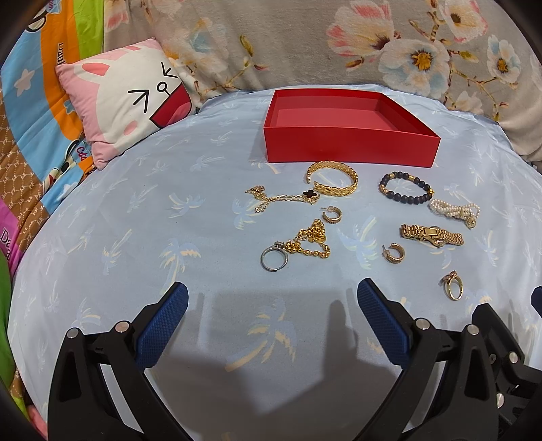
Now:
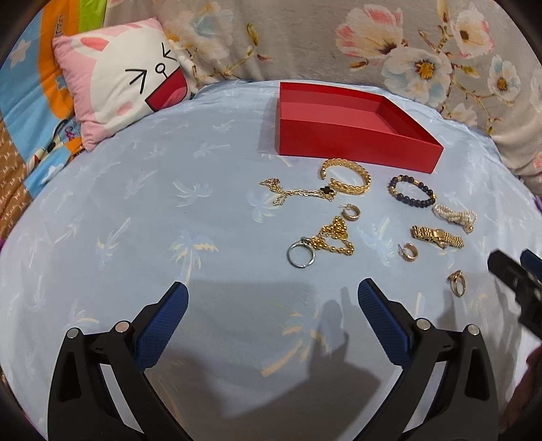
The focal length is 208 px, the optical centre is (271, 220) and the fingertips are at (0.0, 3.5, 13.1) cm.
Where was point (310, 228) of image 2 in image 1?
[288, 233]
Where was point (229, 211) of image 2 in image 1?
[215, 220]
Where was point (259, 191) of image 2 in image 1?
[244, 199]
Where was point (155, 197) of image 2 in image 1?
[153, 210]
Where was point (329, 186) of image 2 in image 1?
[312, 190]
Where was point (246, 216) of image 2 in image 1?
[229, 224]
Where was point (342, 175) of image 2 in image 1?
[329, 177]
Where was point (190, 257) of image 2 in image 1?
[176, 262]
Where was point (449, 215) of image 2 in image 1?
[447, 210]
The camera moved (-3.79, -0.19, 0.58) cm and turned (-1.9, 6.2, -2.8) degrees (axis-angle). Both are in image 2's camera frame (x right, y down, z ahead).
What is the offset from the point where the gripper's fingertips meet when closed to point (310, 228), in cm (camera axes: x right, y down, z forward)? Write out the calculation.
In image 1: (288, 233)
Lens distortion: small
With the camera's turn undone = (288, 233) rotated by (1.9, -6.2, 2.8) degrees = (265, 226)
Parallax in x = 265 - 310 = -45 px
Pixels from centre = 265 - 271 = -6 px
Depth = (focal length * move right - pixels from centre * move ahead) / parallax = (208 * (-3.79) - (-6) * 0.58) / (-45) = (-788.32 - (-3.48)) / (-45) = -784.84 / (-45) = 17.4 cm
Right of the camera = (x - centre x) * depth / focal length = (310 - 271) * 17.4 / 208 = 3.3 cm
Down from the camera = (y - centre y) * depth / focal length = (228 - 220) * 17.4 / 208 = 0.7 cm
From the fingertips = (right, down, depth) - fingertips = (3.3, 0.7, 17.4) - (0.0, 3.5, 13.1) = (3.3, -2.8, 4.3) cm
Between the fingers? no
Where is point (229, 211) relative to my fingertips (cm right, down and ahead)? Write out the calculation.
In image 1: (215, 220)
Lens distortion: small
With the camera's turn undone = (215, 220) rotated by (1.9, -6.2, 2.8) degrees = (190, 210)
Parallax in x = 190 - 229 = -39 px
Pixels from centre = 190 - 271 = -81 px
Depth = (focal length * move right - pixels from centre * move ahead) / parallax = (208 * (-3.79) - (-81) * 0.58) / (-39) = (-788.32 - (-46.98)) / (-39) = -741.34 / (-39) = 19.0 cm
Right of the camera = (x - centre x) * depth / focal length = (229 - 271) * 19.0 / 208 = -3.8 cm
Down from the camera = (y - centre y) * depth / focal length = (211 - 220) * 19.0 / 208 = -0.8 cm
From the fingertips = (right, down, depth) - fingertips = (-3.8, -0.8, 19.0) - (0.0, 3.5, 13.1) = (-3.8, -4.3, 5.9) cm
Between the fingers? no
